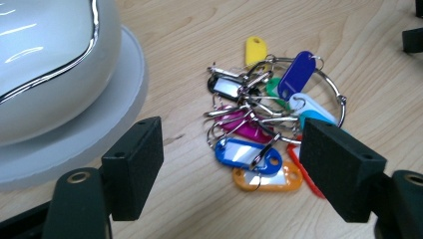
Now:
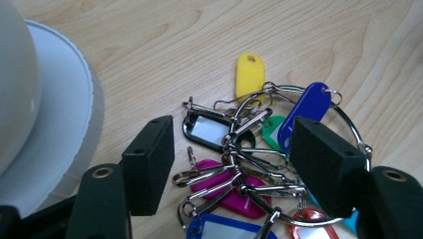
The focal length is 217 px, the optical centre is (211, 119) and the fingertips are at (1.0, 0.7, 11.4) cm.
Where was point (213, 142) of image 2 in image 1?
[230, 94]
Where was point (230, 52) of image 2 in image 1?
[240, 36]
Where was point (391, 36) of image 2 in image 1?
[365, 27]
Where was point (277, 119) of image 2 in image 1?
[277, 80]
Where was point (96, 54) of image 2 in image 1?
[139, 37]
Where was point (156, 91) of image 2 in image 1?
[186, 62]
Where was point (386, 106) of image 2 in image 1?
[359, 74]
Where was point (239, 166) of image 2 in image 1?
[251, 107]
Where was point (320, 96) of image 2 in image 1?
[307, 61]
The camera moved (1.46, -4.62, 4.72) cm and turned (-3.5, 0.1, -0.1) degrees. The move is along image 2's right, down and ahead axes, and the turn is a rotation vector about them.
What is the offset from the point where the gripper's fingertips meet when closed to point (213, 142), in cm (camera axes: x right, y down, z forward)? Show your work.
Same point in image 1: (230, 94)
Lens distortion: small
Without the rotation = (230, 94) rotated by (3.5, -0.1, 0.1) degrees = (230, 80)
Shift in y = 80 − 142 = -62 px
Pixels from centre = 80 − 119 = -39 px
Depth = (focal length × move down − pixels from centre × move ahead) / shift = (217 × (-4.62) − (-39) × 4.72) / (-62) = (-1002.54 − (-184.08)) / (-62) = -818.46 / (-62) = 13.2 cm
Right of the camera = (x − centre x) × depth / focal length = (213 − 211) × 13.2 / 217 = 0.1 cm
Down from the camera = (y − centre y) × depth / focal length = (142 − 119) × 13.2 / 217 = 1.4 cm
Offset = (right, down, depth) − fingertips = (0.1, 1.4, 13.2) − (1.0, 0.7, 11.4) = (-0.9, 0.7, 1.8) cm
Between the fingers? no
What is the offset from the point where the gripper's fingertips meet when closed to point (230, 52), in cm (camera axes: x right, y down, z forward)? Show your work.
Same point in image 1: (240, 36)
Lens distortion: small
Without the rotation = (240, 36) rotated by (3.5, -0.1, 0.1) degrees = (241, 20)
Shift in y = 20 − 52 = -32 px
Pixels from centre = 20 − 119 = -99 px
Depth = (focal length × move down − pixels from centre × move ahead) / shift = (217 × (-4.62) − (-99) × 4.72) / (-32) = (-1002.54 − (-467.28)) / (-32) = -535.26 / (-32) = 16.7 cm
Right of the camera = (x − centre x) × depth / focal length = (230 − 211) × 16.7 / 217 = 1.5 cm
Down from the camera = (y − centre y) × depth / focal length = (52 − 119) × 16.7 / 217 = -5.2 cm
Offset = (right, down, depth) − fingertips = (1.5, -5.2, 16.7) − (1.0, 0.7, 11.4) = (0.5, -5.9, 5.3) cm
Between the fingers? no
